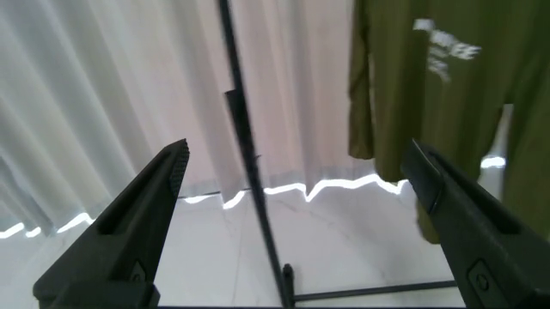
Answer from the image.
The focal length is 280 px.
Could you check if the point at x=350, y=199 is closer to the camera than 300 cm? Yep.
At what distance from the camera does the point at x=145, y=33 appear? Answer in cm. 105.2 cm.
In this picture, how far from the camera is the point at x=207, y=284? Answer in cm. 102.8 cm.
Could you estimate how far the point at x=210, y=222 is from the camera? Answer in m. 1.282 m.
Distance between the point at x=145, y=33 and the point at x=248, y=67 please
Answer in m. 0.402 m.
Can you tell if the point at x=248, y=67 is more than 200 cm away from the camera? Nope.
